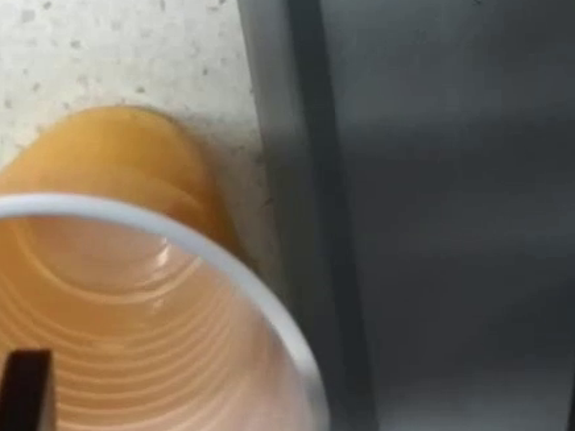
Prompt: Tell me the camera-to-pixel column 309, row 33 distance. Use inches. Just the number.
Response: 9.8

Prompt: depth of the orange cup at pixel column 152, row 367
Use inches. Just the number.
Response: 9.6

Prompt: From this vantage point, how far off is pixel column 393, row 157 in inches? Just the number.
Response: 10.6

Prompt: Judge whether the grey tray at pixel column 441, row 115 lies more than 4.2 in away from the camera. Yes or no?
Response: yes

